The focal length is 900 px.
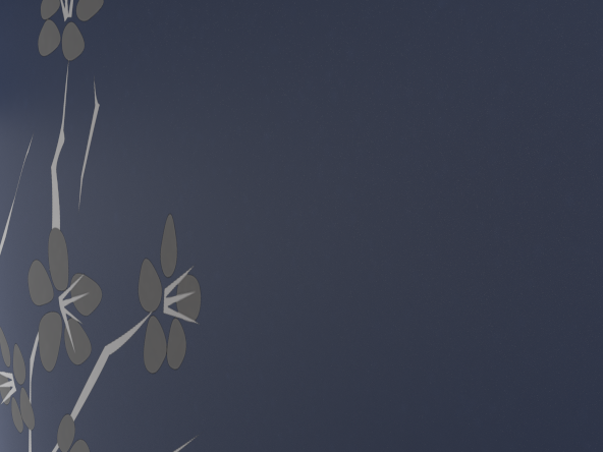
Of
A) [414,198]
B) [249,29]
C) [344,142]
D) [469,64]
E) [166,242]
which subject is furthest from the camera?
[166,242]

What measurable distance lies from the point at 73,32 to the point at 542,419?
2780mm

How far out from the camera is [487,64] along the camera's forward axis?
2.25 metres

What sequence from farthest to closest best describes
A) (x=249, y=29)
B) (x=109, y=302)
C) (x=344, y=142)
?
(x=109, y=302)
(x=249, y=29)
(x=344, y=142)

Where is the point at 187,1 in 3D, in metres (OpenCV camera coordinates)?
(-0.41, -0.80, 3.30)

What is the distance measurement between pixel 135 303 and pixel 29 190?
1.14 m

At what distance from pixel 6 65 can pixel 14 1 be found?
0.32 meters

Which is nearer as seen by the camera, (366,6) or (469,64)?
(469,64)

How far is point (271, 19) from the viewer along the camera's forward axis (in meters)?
2.92

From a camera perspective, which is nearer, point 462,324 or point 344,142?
point 462,324

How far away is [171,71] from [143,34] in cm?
26

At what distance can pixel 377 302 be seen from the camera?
2.57 metres

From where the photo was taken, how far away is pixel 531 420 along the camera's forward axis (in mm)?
2157

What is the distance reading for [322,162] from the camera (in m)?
2.74

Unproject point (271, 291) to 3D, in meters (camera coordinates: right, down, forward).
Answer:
(-0.10, 0.22, 2.95)

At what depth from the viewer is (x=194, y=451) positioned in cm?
335

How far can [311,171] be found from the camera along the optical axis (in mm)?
2784

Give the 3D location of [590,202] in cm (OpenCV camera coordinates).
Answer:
(65, -5, 203)

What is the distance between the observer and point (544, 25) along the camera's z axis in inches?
83.3

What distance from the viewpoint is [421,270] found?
2.43 meters

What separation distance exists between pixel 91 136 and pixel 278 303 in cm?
144

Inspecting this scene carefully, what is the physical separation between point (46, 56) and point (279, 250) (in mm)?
1936

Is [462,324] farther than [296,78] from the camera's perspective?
No
